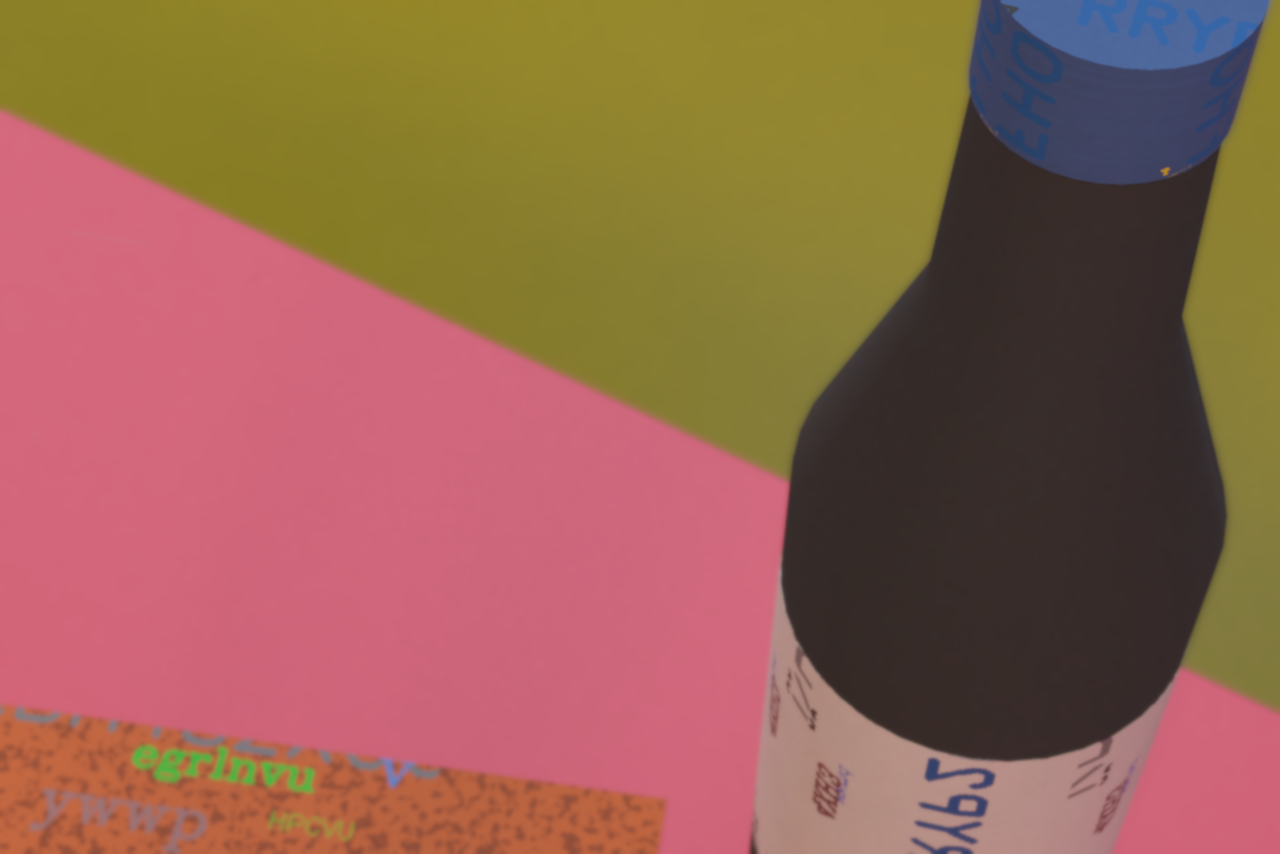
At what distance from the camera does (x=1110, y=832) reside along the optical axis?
1.188 ft

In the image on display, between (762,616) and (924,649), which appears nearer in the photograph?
(924,649)

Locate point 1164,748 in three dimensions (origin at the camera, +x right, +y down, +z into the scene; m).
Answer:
(0.102, 0.062, 0.458)

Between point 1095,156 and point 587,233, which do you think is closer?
point 1095,156

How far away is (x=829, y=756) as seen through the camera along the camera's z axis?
1.127 ft

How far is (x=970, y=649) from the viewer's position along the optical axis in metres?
0.306

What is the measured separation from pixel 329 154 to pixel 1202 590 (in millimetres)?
1156

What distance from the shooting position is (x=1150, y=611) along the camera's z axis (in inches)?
12.08

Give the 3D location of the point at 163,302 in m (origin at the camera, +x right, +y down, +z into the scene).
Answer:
(-0.106, -0.028, 0.524)

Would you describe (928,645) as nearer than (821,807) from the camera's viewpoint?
Yes

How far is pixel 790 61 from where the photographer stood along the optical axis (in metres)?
1.479

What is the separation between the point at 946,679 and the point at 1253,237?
1.139 metres

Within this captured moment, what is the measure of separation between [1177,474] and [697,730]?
17.8 cm

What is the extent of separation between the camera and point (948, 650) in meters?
0.307

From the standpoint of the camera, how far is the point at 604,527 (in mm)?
488

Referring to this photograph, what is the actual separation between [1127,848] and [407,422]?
0.174 metres

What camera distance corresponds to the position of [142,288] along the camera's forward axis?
526 millimetres

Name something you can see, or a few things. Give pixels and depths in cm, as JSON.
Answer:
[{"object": "bottle", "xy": [1014, 463], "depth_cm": 29.0}]
